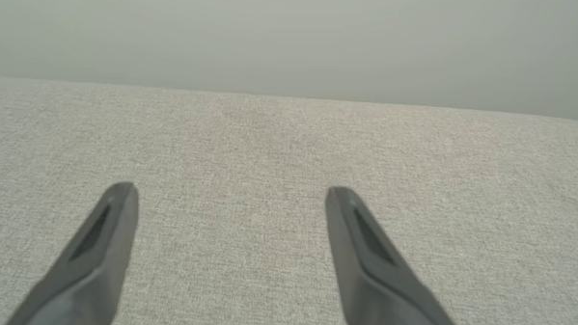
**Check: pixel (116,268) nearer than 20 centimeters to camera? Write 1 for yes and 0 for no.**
1

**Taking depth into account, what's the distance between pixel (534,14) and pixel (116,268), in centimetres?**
62.7 centimeters

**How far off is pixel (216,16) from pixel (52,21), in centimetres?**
25.0 centimeters

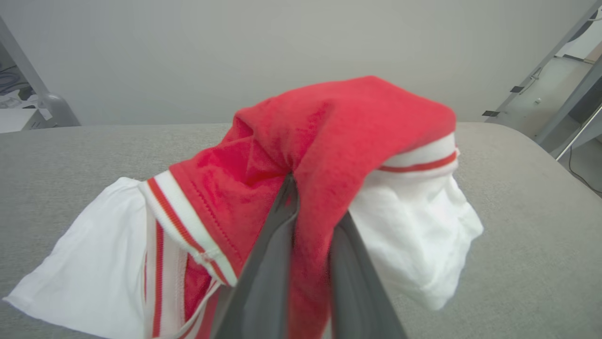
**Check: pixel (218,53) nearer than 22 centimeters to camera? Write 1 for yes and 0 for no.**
0

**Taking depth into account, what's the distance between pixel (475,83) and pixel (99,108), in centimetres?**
93.2 centimeters

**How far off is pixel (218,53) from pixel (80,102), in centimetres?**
35.5 centimeters

